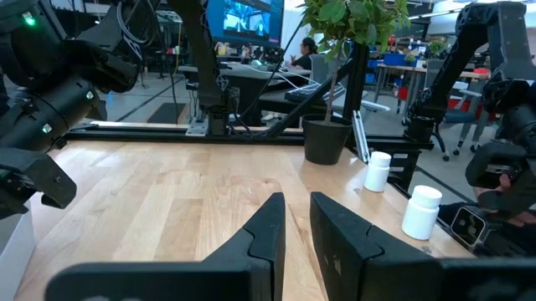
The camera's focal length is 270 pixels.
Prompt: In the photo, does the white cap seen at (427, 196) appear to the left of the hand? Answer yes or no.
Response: no

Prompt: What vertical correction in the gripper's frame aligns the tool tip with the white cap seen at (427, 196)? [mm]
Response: It's 128mm down.

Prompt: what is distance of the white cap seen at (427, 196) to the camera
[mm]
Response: I'd estimate 375mm.

